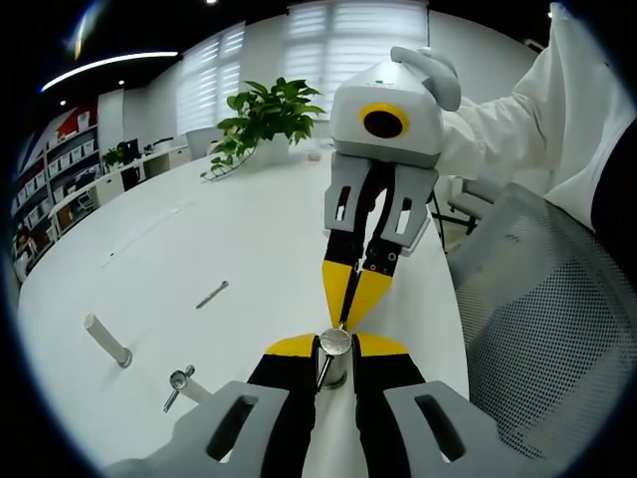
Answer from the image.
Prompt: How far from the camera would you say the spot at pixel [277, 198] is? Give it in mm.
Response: 465 mm

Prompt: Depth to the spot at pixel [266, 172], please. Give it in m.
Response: 0.663 m

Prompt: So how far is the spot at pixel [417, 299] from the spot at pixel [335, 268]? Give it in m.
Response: 0.145 m

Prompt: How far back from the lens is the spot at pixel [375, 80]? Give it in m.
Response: 0.086 m

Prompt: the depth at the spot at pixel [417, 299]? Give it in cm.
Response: 23.1 cm

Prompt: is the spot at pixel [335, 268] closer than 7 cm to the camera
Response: no

